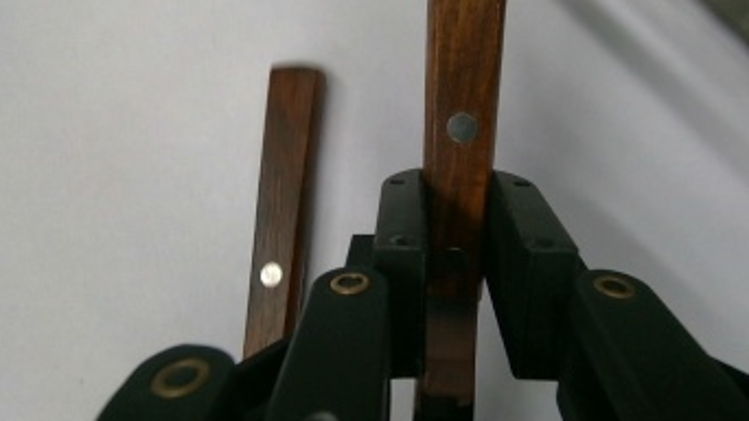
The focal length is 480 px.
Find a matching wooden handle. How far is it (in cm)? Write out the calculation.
Position in the image: (285, 183)
Endpoints: (256, 210), (304, 215)
Apparent span = √((304 − 256)² + (215 − 210)²) = 48 px
Physical span ≈ 1.4 cm
Depth = focal length × physical span ÷ apparent span = 480 × 1.4 ÷ 48 = 14.0 cm
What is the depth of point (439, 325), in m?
0.091
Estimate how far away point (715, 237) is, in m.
0.132
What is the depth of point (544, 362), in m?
0.075
